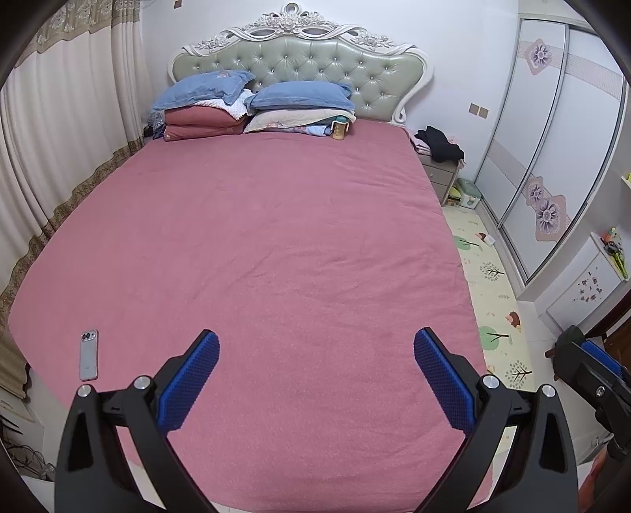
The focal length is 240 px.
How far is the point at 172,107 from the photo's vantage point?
1.138 m

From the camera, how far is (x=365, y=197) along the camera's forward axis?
2.950ft

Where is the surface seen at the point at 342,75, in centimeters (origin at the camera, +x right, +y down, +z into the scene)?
(18.3, -133.8, 134.1)

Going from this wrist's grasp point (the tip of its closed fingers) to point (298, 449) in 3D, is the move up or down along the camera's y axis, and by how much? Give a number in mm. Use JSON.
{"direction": "down", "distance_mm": 318}

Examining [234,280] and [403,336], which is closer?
[403,336]

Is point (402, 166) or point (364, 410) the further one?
point (402, 166)

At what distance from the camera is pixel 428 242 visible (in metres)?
0.757

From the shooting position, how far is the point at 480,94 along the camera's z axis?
4.198ft

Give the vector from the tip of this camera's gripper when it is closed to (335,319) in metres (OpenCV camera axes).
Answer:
(0.042, 0.095, 0.429)

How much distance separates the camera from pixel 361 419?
407 mm

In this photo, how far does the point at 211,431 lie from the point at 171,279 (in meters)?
0.420

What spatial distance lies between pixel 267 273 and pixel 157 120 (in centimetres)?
202.2

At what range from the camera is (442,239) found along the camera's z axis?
0.774 m

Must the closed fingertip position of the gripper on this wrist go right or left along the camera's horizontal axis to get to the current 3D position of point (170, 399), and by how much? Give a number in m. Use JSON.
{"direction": "left", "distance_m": 0.046}

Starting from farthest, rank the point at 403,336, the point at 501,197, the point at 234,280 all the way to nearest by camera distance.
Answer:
the point at 501,197
the point at 234,280
the point at 403,336

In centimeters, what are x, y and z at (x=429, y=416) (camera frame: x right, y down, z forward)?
(24.0, 32.7, 40.3)

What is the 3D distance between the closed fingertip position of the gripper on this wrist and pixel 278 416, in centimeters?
38.9

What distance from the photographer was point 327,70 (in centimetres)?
132.3

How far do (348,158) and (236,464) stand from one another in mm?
1247

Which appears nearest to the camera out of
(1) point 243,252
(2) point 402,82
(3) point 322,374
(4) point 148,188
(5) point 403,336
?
(3) point 322,374

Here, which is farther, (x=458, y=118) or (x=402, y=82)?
(x=458, y=118)

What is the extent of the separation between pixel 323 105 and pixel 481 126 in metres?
1.425

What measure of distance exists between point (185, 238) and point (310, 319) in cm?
48.3

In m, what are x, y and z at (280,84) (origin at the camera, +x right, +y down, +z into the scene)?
(-0.238, -1.152, 1.241)

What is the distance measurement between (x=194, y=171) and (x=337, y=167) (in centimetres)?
68.4

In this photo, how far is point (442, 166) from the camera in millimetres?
1551

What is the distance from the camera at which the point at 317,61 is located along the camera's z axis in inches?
50.47
